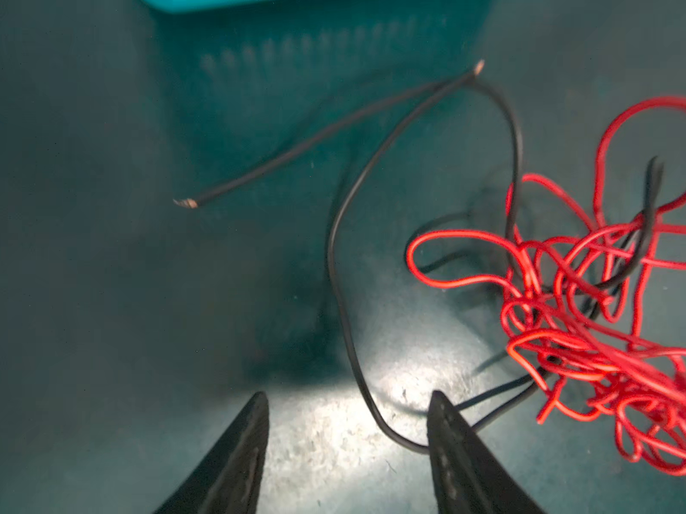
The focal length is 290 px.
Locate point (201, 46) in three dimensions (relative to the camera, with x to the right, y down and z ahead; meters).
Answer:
(-0.064, -0.090, 0.129)

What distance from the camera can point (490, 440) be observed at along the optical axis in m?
0.148

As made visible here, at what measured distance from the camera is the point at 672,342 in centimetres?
16.4

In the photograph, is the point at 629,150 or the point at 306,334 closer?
the point at 306,334

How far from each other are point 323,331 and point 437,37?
0.151 metres

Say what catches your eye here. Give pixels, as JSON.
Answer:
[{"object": "black cable", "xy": [332, 268]}]

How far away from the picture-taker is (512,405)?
0.487ft

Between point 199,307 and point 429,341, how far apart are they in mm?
109

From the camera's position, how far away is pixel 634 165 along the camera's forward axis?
0.162 metres

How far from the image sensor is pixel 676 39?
0.548 ft

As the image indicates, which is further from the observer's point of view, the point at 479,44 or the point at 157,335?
the point at 479,44

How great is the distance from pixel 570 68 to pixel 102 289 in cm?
25.7

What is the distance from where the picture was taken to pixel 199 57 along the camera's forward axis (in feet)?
0.423

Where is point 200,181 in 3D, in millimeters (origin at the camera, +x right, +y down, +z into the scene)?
(-64, -32, 129)

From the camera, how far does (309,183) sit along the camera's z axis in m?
0.136

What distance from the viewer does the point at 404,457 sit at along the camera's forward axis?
141 mm

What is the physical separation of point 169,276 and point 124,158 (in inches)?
2.02
